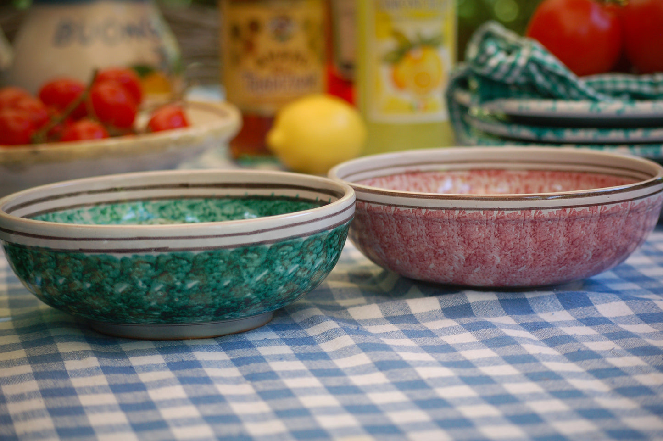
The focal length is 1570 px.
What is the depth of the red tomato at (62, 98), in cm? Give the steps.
Edge pixels: (39, 90), (84, 90)
Real size ≈ 3.3 cm
Apparent size = 84 - 39 = 45 px
Depth = focal length * real size / apparent size = 1570 * 3.3 / 45 = 115.1 cm
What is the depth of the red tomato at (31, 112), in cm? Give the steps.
Edge pixels: (16, 100), (47, 122)
Real size ≈ 2.7 cm
Apparent size = sqrt((47 - 16)^2 + (122 - 100)^2) = 38 px
Depth = focal length * real size / apparent size = 1570 * 2.7 / 38 = 111.6 cm
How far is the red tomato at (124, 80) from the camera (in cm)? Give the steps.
Edge pixels: (98, 71), (142, 95)
Real size ≈ 3.7 cm
Apparent size = sqrt((142 - 98)^2 + (95 - 71)^2) = 50 px
Depth = focal length * real size / apparent size = 1570 * 3.7 / 50 = 116.2 cm
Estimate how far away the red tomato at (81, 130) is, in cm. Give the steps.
Edge pixels: (60, 136), (108, 133)
Real size ≈ 3.3 cm
Apparent size = sqrt((108 - 60)^2 + (136 - 133)^2) = 48 px
Depth = focal length * real size / apparent size = 1570 * 3.3 / 48 = 107.9 cm
